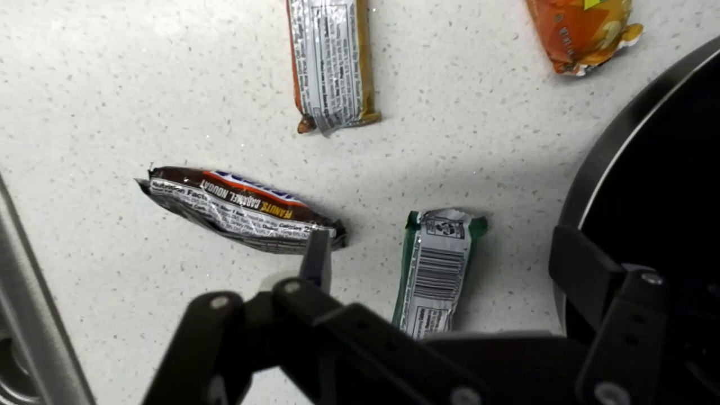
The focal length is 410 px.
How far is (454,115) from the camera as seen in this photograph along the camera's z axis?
0.788 feet

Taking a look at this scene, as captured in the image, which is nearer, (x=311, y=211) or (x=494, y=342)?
(x=494, y=342)

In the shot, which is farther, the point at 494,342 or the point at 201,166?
the point at 201,166

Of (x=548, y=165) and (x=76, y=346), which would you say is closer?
(x=548, y=165)

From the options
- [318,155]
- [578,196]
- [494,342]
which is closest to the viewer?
[494,342]

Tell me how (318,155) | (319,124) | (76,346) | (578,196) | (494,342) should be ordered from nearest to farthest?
(494,342)
(578,196)
(319,124)
(318,155)
(76,346)

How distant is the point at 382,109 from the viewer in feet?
0.80

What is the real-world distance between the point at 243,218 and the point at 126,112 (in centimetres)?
10.2

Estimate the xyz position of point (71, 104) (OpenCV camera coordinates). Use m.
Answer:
(-0.184, -0.059, 0.259)

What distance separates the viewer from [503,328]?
276 millimetres

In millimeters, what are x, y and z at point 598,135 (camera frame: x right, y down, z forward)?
(135, -36, 236)

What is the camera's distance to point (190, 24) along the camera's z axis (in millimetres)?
239

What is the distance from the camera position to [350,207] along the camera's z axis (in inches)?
10.30

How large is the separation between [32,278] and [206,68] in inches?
8.09

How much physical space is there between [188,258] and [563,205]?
0.789 feet

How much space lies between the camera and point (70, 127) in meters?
0.26

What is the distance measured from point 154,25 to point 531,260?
0.27 m

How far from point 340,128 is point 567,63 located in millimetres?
127

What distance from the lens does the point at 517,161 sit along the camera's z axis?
0.24 meters

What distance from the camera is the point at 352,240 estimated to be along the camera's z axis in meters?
0.27

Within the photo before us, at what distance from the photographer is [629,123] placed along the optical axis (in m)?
0.19

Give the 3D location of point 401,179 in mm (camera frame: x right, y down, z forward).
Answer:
(23, -11, 254)

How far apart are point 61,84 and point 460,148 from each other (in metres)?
0.25
